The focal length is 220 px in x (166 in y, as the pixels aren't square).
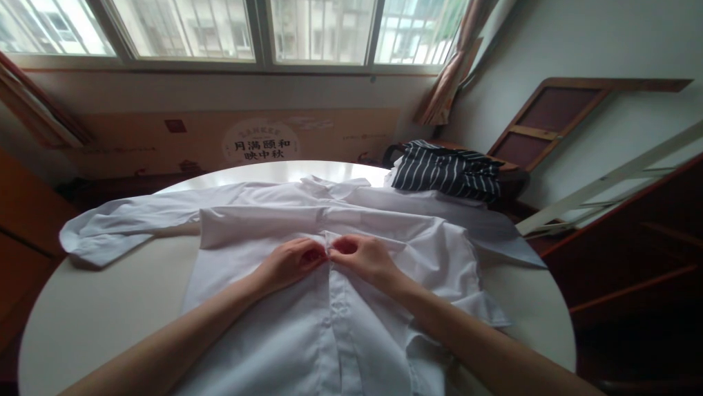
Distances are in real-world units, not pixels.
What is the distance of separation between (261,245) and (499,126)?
5.969 ft

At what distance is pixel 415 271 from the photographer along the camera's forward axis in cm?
32.4

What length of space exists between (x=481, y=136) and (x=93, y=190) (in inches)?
105.11

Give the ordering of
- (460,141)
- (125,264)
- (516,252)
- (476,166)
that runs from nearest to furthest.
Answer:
(125,264)
(516,252)
(476,166)
(460,141)

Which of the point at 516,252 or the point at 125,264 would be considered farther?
the point at 516,252

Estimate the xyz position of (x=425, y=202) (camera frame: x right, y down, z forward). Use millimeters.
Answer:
(133, 15, 434)

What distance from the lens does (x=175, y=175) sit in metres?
1.386

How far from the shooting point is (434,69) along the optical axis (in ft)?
5.399

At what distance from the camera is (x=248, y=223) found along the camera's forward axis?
36.8cm

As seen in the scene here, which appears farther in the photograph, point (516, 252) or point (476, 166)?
point (476, 166)

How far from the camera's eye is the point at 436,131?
80.37 inches

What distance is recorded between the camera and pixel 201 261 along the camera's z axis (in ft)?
0.985

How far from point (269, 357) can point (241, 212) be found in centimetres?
27.8

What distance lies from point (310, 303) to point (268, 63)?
1644mm

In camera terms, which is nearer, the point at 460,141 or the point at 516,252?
the point at 516,252

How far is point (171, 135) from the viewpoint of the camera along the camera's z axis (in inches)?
48.73

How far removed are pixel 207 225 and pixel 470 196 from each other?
0.468 meters

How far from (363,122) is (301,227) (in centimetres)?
158.7

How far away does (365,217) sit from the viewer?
38.3 centimetres

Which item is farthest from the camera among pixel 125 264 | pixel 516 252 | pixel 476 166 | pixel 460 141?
pixel 460 141

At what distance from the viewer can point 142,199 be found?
0.423 meters

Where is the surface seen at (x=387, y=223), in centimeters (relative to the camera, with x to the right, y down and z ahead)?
(5.7, 5.9, 37.8)

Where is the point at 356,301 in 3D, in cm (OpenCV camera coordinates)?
(0.5, 15.6, 23.8)
